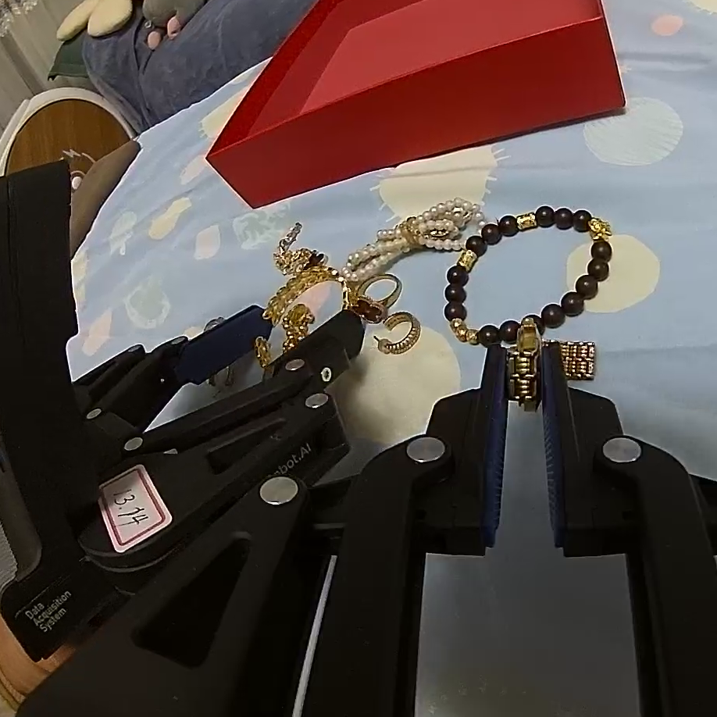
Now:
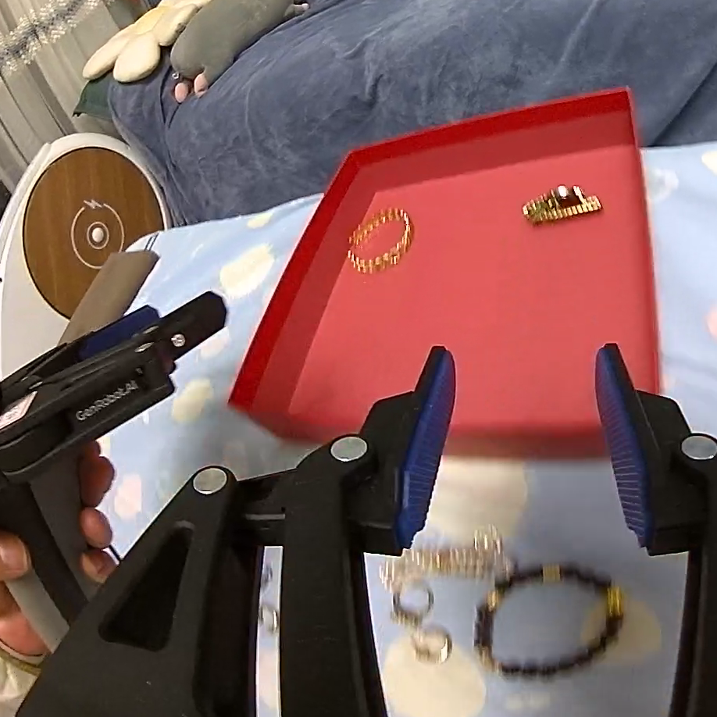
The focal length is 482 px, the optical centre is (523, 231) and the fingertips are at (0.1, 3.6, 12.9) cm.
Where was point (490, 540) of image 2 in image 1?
[459, 208]
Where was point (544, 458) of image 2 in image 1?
[509, 125]
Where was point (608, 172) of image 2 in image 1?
out of view
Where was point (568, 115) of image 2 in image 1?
out of view
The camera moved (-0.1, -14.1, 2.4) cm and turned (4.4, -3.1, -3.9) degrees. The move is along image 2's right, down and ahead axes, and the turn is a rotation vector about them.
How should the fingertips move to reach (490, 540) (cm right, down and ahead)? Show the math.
Match in image 1: (459, 208)
Lens distortion: too large to triangulate
Estimated depth: about 19.3 cm
Right of the camera: about -1.6 cm
Down from the camera: about 14.6 cm
Offset = (right, down, depth) - fingertips = (-1.6, 14.6, 19.3) - (0.1, 3.6, 12.9) = (-1.7, 11.0, 6.4) cm
Between the fingers? no
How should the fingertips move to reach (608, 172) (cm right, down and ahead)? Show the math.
Match in image 1: out of view, so can't triangulate
Estimated depth: about 34.3 cm
Right of the camera = (x - centre x) * depth / focal length = (608 - 523) * 34.3 / 482 = 6.0 cm
Down from the camera = (y - centre y) * depth / focal length = (172 - 231) * 34.3 / 482 = -4.2 cm
Offset = (right, down, depth) - fingertips = (6.0, -4.2, 34.3) - (0.1, 3.6, 12.9) = (5.9, -7.8, 21.4) cm
Between the fingers? no
